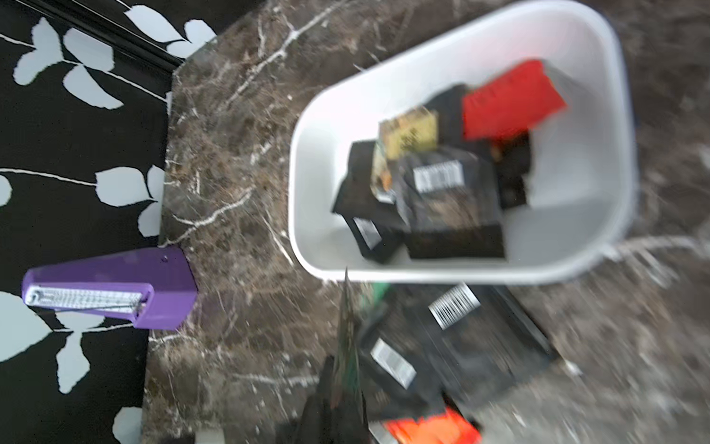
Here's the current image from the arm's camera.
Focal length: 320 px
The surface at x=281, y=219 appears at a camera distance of 402 mm.
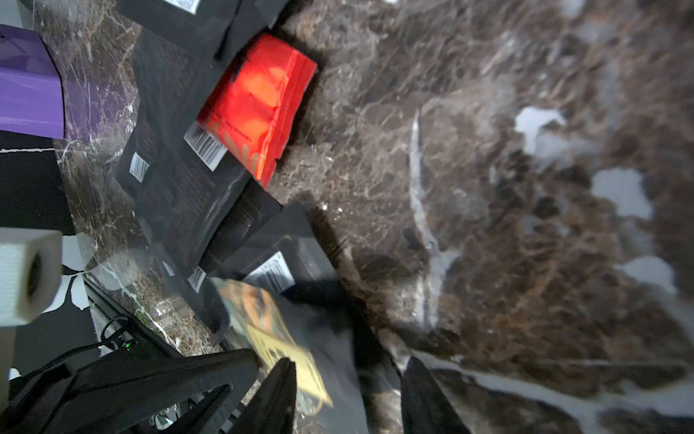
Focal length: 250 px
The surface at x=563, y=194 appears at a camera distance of 67 mm.
